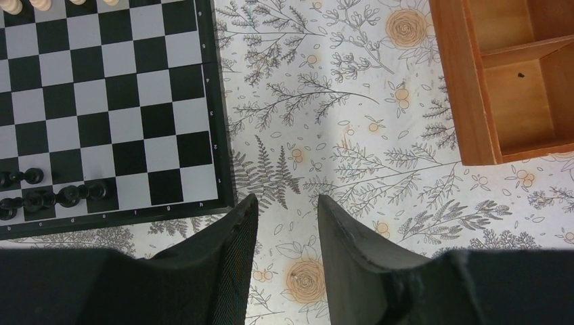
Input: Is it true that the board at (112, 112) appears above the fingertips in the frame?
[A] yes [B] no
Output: A
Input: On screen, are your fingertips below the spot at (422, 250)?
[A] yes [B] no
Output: B
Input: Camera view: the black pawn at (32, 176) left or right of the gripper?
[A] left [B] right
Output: A
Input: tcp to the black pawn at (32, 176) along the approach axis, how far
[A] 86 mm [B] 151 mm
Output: A
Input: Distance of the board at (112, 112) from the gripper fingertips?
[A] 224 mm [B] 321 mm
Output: A
